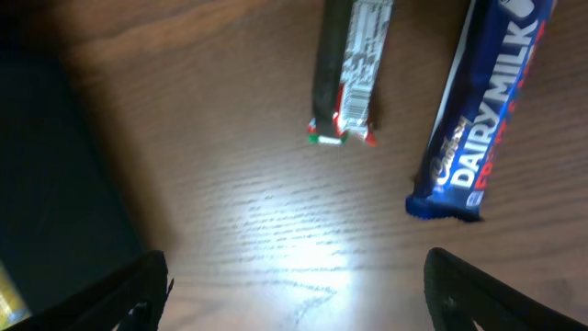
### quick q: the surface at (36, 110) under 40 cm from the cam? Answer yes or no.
yes

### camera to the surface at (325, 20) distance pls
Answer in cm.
13.2 cm

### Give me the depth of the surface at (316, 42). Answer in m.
0.159 m

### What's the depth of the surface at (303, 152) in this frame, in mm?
178 mm

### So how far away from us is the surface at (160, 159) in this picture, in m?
0.204 m

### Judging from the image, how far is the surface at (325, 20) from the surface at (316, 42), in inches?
1.1 in

